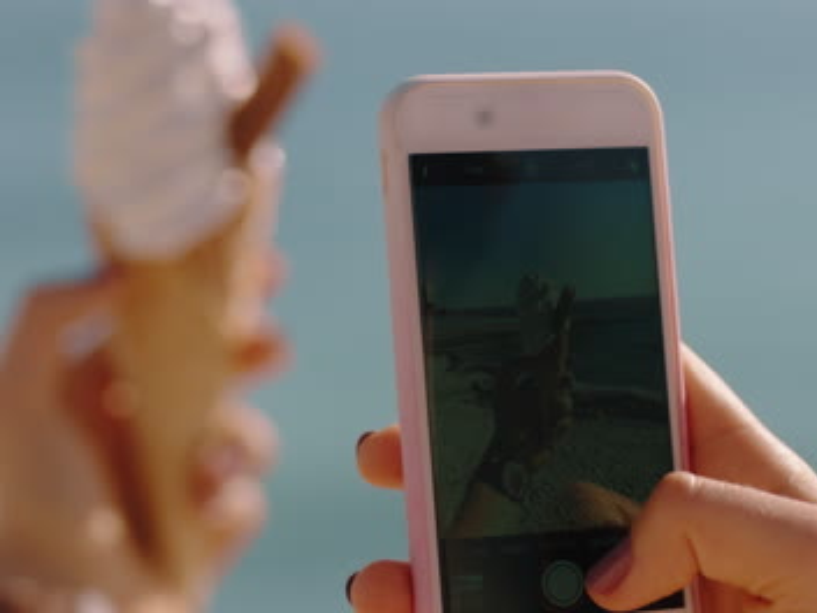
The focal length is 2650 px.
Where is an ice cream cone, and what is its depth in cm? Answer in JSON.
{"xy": [193, 337], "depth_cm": 78.3}
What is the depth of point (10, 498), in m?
0.770
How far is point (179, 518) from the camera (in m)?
0.787
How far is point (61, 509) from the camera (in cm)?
77.1
